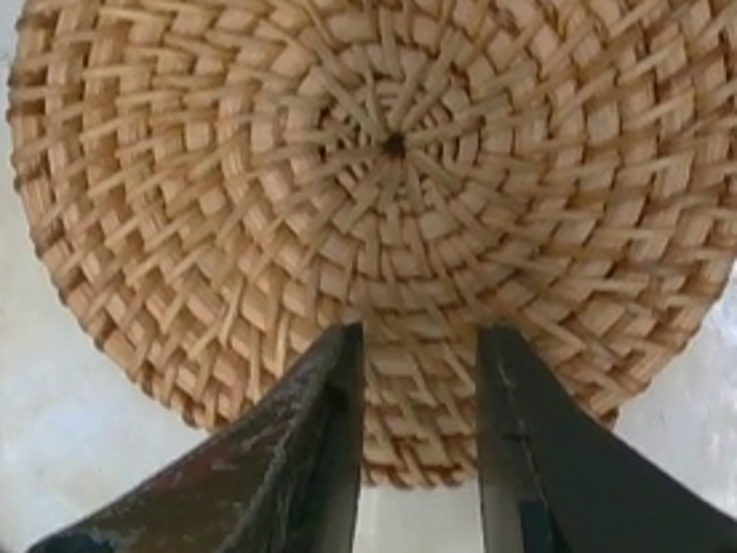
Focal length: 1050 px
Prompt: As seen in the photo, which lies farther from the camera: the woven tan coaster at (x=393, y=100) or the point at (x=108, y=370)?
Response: point at (x=108, y=370)

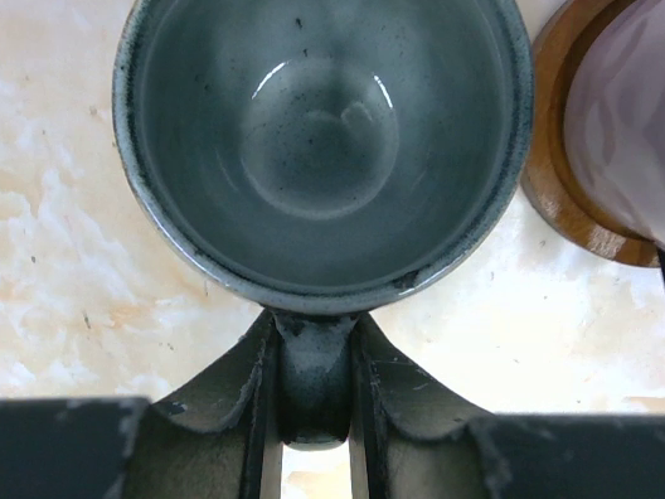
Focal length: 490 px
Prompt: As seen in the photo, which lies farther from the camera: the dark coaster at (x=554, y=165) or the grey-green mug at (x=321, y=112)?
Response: dark coaster

